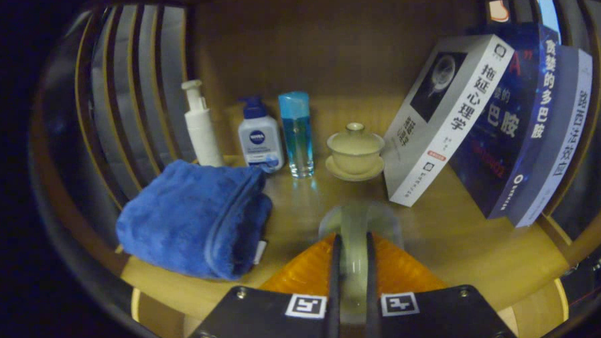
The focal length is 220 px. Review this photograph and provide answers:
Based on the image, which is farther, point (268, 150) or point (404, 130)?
point (268, 150)

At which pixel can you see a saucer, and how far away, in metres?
(355,177), 0.298 metres

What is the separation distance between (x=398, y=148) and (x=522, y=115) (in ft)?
0.56

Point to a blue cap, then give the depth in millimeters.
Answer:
(254, 110), 303 millimeters

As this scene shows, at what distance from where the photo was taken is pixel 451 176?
284mm

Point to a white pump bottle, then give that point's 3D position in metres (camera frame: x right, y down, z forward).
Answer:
(202,126), at (-0.158, -0.070, 0.314)

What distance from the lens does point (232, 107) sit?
0.38 metres

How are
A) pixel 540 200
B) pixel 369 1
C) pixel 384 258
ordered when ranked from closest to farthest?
pixel 384 258
pixel 540 200
pixel 369 1

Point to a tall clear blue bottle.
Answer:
[296, 130]

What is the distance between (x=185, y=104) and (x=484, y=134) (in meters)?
0.47

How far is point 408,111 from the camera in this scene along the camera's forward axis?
28.4cm

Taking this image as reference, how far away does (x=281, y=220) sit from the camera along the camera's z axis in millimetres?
261

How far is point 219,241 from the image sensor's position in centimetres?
16.6

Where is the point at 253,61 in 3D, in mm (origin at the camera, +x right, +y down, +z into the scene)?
(-90, -201, 322)

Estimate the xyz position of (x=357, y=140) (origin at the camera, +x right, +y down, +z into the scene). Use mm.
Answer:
(75, -44, 283)

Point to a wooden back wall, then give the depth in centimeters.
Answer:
(330, 41), 28.6 centimeters

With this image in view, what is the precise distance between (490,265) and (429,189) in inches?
6.08

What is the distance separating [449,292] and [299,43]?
1.233 feet

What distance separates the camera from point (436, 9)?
0.21m

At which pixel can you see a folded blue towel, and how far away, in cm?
(196, 217), 18.9 cm

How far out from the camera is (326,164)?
1.068 feet

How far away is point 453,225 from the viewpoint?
7.87 inches

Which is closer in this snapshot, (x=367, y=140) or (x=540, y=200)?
(x=540, y=200)
